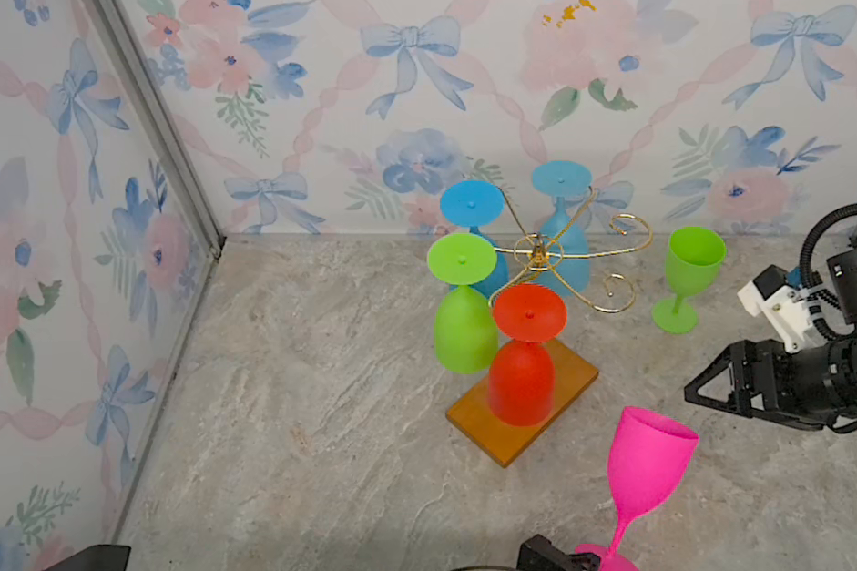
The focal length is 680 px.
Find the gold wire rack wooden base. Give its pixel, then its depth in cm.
(549, 249), 78.3 cm
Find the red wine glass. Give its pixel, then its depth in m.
(525, 316), 0.693 m
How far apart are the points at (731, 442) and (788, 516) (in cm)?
12.3
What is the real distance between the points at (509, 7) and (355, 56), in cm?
23.7
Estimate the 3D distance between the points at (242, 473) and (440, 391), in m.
0.300
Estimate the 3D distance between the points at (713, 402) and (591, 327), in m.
0.499
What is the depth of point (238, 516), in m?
0.908
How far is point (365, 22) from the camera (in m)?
0.957
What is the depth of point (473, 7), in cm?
94.8
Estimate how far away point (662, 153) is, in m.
1.134
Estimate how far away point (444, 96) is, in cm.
105.1
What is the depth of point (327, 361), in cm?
106.8
